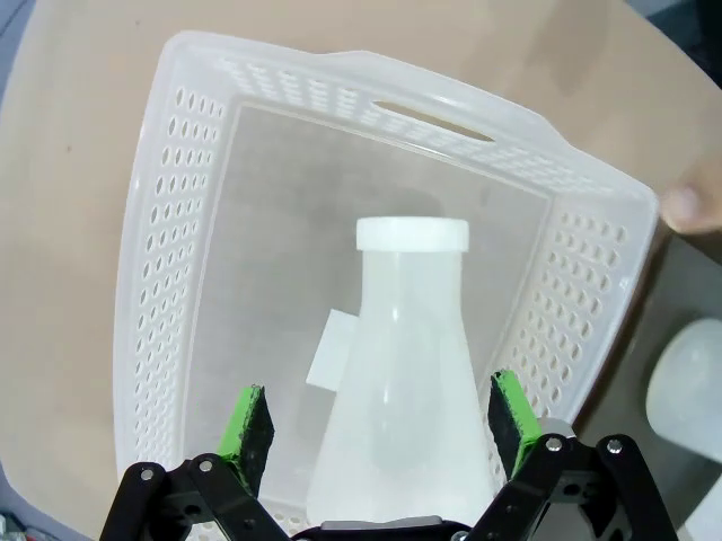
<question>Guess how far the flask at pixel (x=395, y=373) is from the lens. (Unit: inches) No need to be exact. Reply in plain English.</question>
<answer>From the viewpoint of this photo, the flask at pixel (x=395, y=373) is 7 in away.</answer>
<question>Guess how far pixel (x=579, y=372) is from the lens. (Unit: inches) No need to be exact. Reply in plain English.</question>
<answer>From the viewpoint of this photo, pixel (x=579, y=372) is 7 in away.</answer>
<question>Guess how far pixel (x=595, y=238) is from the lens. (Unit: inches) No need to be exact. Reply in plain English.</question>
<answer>From the viewpoint of this photo, pixel (x=595, y=238) is 7 in away.</answer>
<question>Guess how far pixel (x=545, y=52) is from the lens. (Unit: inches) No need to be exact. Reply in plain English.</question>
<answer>From the viewpoint of this photo, pixel (x=545, y=52) is 8 in away.</answer>
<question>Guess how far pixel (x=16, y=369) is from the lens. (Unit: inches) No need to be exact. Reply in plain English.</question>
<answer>From the viewpoint of this photo, pixel (x=16, y=369) is 9 in away.</answer>
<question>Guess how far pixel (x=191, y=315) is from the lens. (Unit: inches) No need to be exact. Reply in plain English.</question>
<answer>From the viewpoint of this photo, pixel (x=191, y=315) is 9 in away.</answer>
